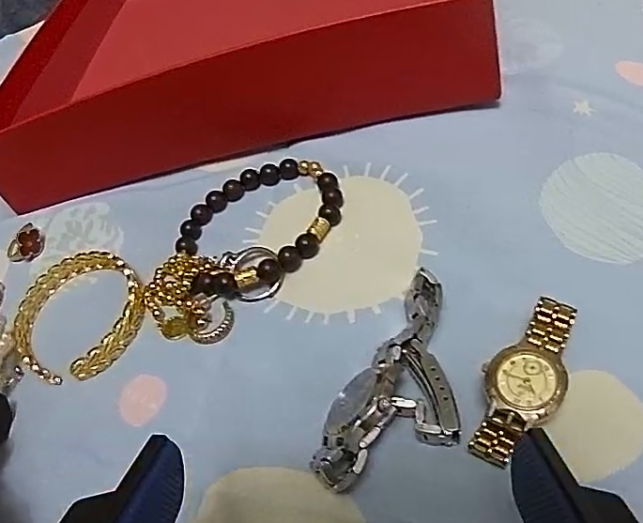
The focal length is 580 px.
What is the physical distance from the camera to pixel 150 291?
0.685 feet

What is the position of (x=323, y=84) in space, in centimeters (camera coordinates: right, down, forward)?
(0.0, -6.8, 21.6)

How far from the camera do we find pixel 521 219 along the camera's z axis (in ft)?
0.619

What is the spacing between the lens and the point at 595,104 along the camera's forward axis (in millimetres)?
213

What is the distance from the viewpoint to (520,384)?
0.143m

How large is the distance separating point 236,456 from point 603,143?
0.565 ft

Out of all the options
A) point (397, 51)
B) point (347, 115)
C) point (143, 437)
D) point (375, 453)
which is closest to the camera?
point (375, 453)

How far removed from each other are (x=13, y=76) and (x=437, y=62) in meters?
0.224

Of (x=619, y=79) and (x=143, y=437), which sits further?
(x=619, y=79)

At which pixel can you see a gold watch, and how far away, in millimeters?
(527, 385), 143 millimeters

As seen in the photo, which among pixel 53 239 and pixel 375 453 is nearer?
pixel 375 453

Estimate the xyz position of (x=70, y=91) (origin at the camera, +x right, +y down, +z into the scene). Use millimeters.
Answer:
(-157, -107, 328)

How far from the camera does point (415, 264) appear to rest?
0.189 metres

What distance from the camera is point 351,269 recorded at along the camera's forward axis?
0.637 ft

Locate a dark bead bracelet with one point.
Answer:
(264, 221)

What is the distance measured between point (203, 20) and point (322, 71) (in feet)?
0.565

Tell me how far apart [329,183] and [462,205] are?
5.1 centimetres

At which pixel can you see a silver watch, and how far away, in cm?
(386, 394), 15.1 cm

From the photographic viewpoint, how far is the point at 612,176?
0.189 metres

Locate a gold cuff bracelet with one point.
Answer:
(81, 324)

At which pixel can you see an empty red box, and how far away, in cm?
(250, 89), 21.6 cm

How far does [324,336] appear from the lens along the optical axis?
18.1cm
